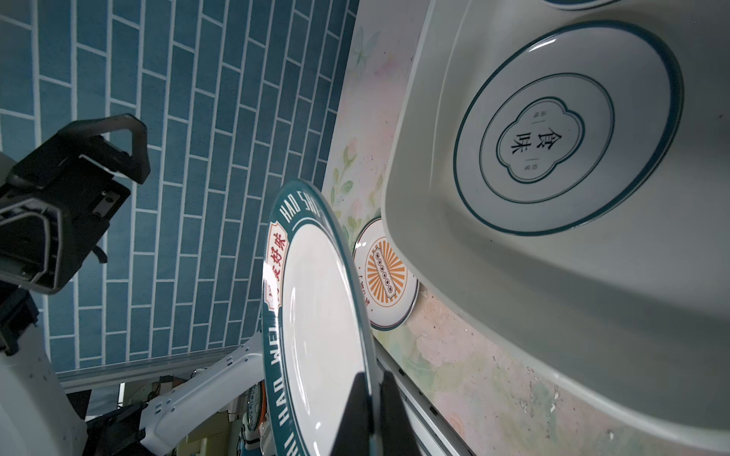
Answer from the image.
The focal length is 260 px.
From the camera, how far is pixel (632, 249)? I need it in centimetres. Answer: 20.0 cm
the depth at the green-lettered white plate at pixel (323, 315)? I need it in centimetres. Answer: 14.8 cm
How much distance lies between the quatrefoil plate at pixel (568, 130) and pixel (632, 249), point to point? I need it in centimetres. Answer: 10.9 cm
How distant is pixel (431, 146) from the green-lettered white plate at pixel (323, 315)? I need it in centimetres. Answer: 26.0 cm
Would the quatrefoil plate at pixel (568, 130) be more than 11 cm from the camera in this shot? Answer yes or no. Answer: yes
